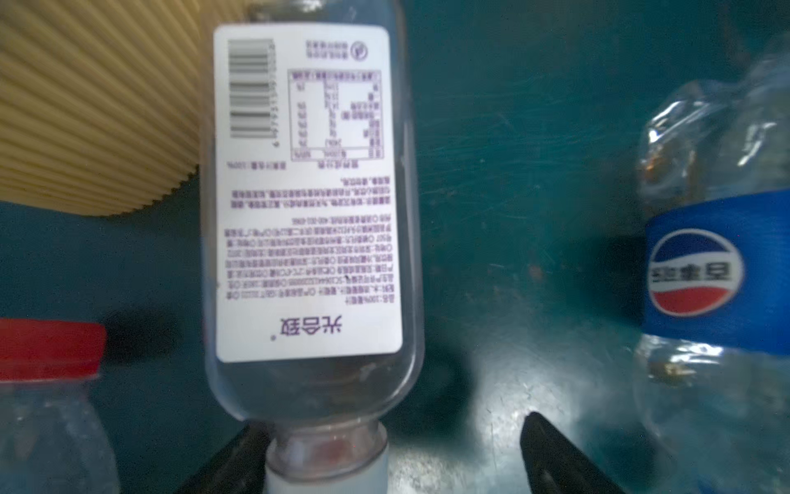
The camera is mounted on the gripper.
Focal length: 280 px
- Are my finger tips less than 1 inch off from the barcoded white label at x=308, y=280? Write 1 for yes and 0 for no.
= 0
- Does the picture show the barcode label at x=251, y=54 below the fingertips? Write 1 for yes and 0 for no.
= 0
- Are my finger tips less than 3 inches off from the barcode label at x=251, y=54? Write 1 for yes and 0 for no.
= 0
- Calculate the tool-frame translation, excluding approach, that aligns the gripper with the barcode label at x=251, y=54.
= 1.4 inches left and 4.0 inches up
